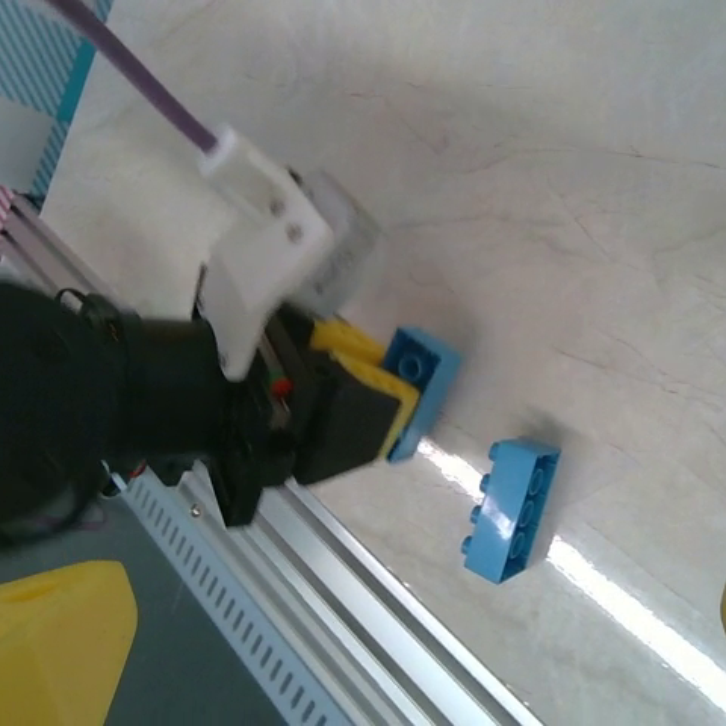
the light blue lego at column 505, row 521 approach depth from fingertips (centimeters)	14.4
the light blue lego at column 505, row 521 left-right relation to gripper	right
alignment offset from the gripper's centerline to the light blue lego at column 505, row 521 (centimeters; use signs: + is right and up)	3.9, -11.1
